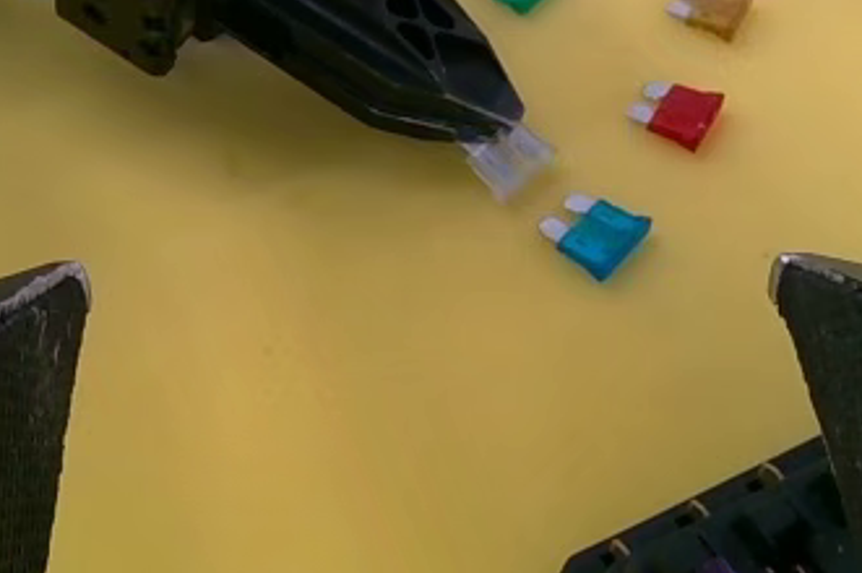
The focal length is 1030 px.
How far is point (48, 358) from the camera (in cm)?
9.2
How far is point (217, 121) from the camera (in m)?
0.250
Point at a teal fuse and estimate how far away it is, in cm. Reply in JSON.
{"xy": [597, 238], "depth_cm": 22.7}
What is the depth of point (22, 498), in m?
0.084
